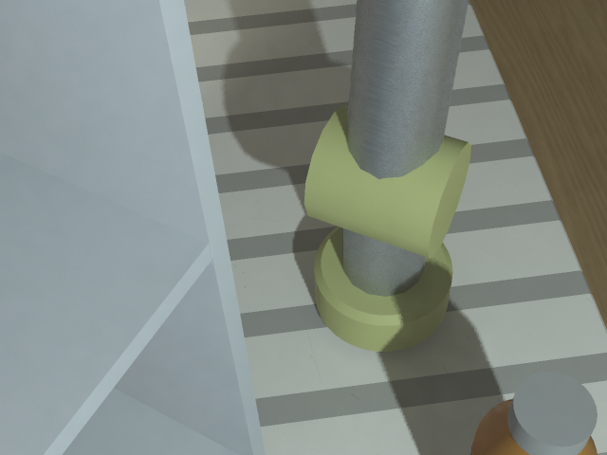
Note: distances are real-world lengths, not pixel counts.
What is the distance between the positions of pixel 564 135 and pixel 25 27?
140.0cm

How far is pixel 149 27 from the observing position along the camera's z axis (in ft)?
0.684

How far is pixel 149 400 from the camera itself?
429 mm

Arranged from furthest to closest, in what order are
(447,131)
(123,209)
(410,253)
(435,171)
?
(447,131) > (410,253) > (435,171) > (123,209)

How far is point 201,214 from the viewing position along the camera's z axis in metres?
0.263

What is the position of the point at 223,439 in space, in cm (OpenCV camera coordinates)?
(-4.0, 10.6, 41.4)

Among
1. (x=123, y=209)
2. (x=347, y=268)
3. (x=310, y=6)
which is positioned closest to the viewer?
(x=123, y=209)

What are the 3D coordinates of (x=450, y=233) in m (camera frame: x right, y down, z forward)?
(0.091, 0.004, 0.515)

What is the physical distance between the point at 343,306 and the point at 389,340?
0.106 feet

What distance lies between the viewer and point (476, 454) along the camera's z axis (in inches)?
13.08

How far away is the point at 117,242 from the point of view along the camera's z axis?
0.907 ft

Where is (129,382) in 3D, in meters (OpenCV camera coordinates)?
(-0.089, 0.079, 0.425)

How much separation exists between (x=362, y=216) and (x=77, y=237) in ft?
0.499

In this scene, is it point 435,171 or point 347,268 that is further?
point 347,268

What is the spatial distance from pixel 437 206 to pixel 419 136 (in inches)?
1.30

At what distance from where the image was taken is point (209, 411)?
1.295 ft

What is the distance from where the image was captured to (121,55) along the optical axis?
223mm

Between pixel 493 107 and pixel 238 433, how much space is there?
0.310 metres

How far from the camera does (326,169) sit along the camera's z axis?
15.24 inches

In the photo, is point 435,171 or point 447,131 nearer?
point 435,171

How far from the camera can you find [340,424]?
43.9cm

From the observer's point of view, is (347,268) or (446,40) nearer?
(446,40)

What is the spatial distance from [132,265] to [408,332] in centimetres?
21.5
